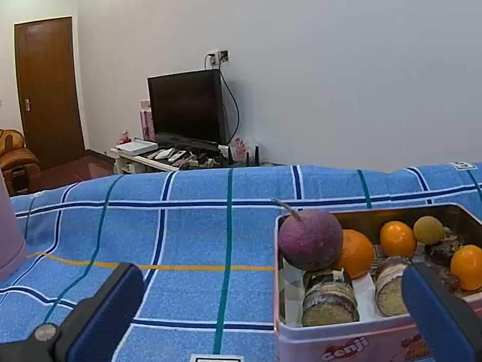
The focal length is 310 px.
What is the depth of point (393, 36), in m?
1.126
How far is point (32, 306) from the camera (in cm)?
20.7
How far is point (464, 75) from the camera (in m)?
0.987
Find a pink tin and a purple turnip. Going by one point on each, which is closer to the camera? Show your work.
Pink tin: at (377, 341), depth ≈ 16.4 cm
Purple turnip: at (309, 236), depth ≈ 22.9 cm
Comparison: 16.4 < 22.9
Closer to the camera: pink tin
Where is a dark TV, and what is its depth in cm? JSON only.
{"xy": [185, 100], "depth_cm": 185.8}
